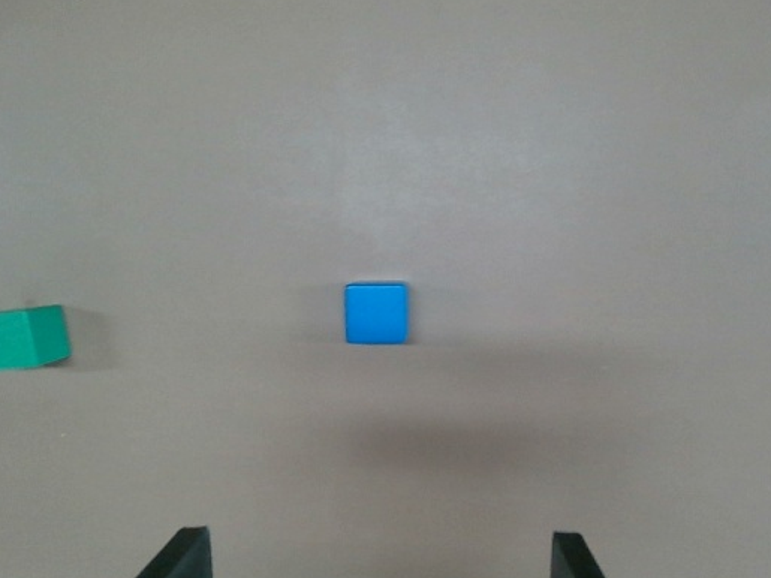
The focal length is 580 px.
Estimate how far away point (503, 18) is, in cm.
48.6
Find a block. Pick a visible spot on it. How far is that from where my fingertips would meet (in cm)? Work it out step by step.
Where the fingertips would meet: at (386, 544), depth ~ 16.4 cm
Block: at (23, 337), depth ~ 49.0 cm
Ahead = object depth - fingertip depth = 49.0 - 16.4 = 32.6 cm
Right of the fingertips ~ -33.2 cm
Down from the fingertips ~ -5.6 cm
Distance = sqrt(ahead**2 + right**2 + down**2) = sqrt(32.6**2 + (-33.2)**2 + (-5.6)**2) = 46.9 cm
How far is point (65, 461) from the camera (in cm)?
55.8
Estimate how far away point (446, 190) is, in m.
0.510
